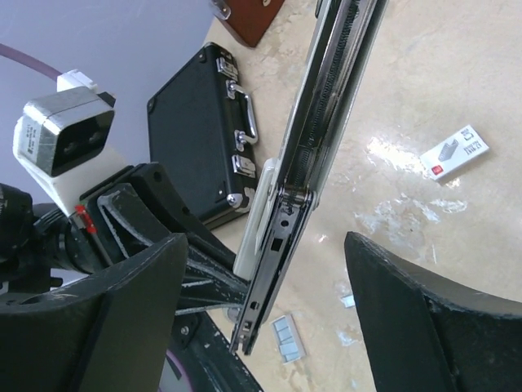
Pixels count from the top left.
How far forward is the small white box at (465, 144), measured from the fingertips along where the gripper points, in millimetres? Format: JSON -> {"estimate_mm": 153}
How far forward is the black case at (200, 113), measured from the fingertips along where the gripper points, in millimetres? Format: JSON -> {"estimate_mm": 354}
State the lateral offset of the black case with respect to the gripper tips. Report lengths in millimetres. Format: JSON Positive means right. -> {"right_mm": -107}
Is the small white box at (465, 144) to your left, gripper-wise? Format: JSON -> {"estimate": false}
